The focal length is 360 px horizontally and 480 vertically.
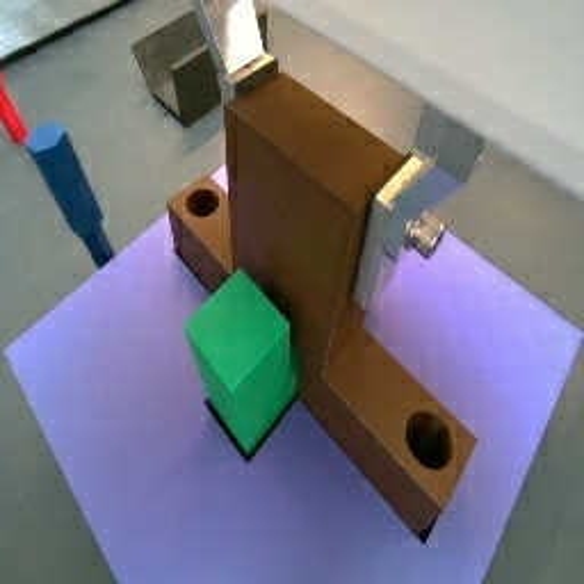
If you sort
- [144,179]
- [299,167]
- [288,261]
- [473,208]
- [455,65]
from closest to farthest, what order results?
[455,65]
[299,167]
[288,261]
[473,208]
[144,179]

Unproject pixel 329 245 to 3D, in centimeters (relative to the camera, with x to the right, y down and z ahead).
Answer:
(1.5, -1.3, 12.3)

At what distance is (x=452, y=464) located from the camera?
0.148 meters

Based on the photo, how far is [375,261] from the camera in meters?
0.122

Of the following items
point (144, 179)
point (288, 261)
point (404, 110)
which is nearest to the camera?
point (288, 261)

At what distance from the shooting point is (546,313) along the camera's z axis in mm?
204

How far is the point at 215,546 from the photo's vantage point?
0.503ft

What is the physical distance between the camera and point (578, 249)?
0.960 ft

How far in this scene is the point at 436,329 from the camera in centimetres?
20.0

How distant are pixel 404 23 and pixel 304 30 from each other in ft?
1.463

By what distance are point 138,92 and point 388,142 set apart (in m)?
0.279

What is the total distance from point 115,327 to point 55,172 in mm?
78

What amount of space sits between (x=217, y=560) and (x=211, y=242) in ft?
0.393

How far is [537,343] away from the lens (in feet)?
0.643

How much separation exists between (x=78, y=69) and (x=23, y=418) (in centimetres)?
33.0

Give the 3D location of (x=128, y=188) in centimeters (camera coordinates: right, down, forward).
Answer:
(-14.5, -7.4, 33.1)

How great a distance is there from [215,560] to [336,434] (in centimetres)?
6.7

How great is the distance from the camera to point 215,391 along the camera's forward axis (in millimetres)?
148

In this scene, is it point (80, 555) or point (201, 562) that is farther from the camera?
point (80, 555)

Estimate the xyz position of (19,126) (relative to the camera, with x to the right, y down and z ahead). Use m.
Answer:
(-0.269, -0.128, 0.358)

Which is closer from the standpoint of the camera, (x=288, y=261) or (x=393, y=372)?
(x=288, y=261)

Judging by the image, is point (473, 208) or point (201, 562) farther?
point (473, 208)

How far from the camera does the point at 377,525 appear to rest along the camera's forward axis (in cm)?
15.7
